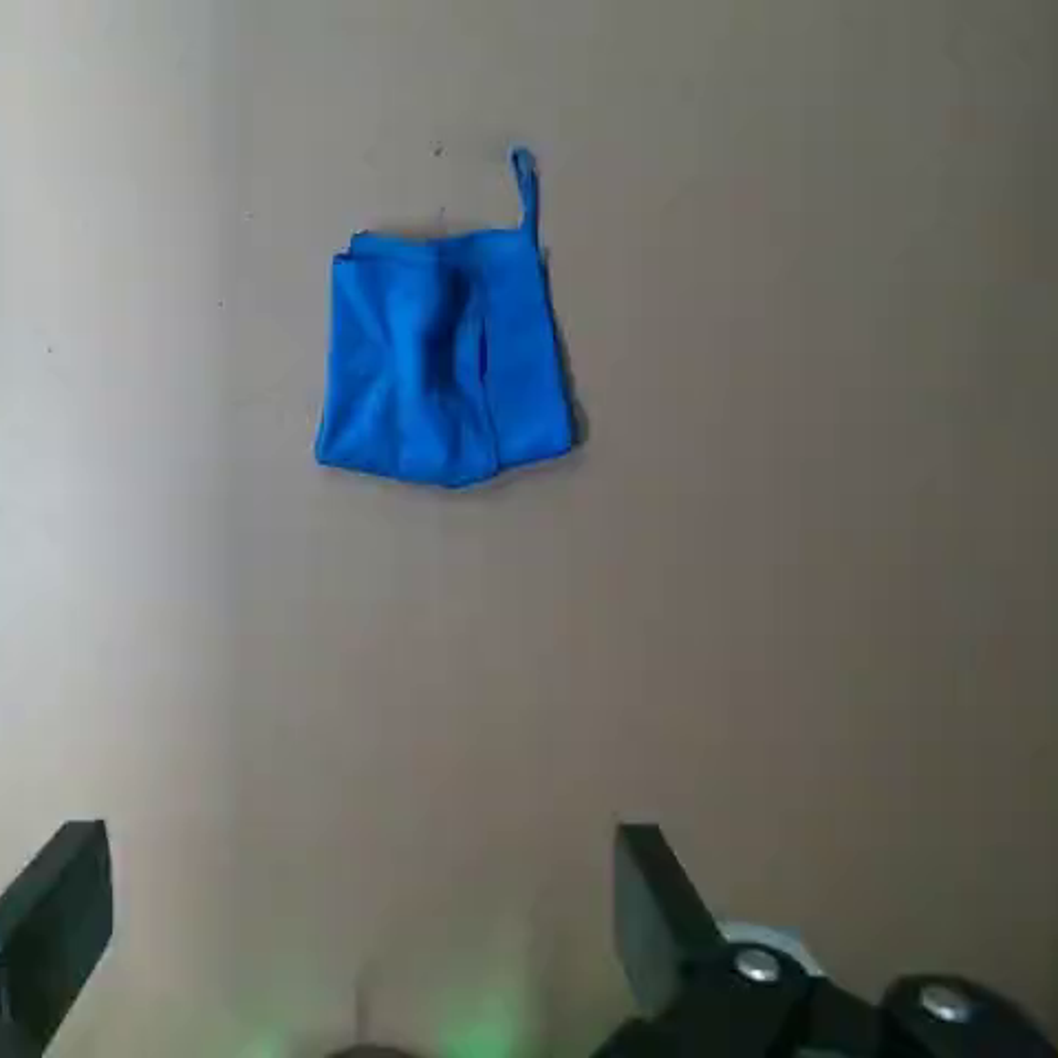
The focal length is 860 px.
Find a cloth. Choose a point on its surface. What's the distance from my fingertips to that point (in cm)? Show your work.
Where the fingertips would meet: pixel (368, 831), depth ≈ 15.6 cm
Cloth: pixel (444, 395), depth ≈ 53.1 cm
Forward = object depth − fingertip depth = 53.1 − 15.6 = 37.5 cm
Right of the fingertips ≈ 2.7 cm
Down from the fingertips ≈ -14.0 cm
Distance = √(forward² + right² + down²) = √(37.5² + 2.7² + (-14.0)²) = 40.1 cm
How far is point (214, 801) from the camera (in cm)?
62.1
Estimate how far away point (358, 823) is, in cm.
62.6
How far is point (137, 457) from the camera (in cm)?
56.0
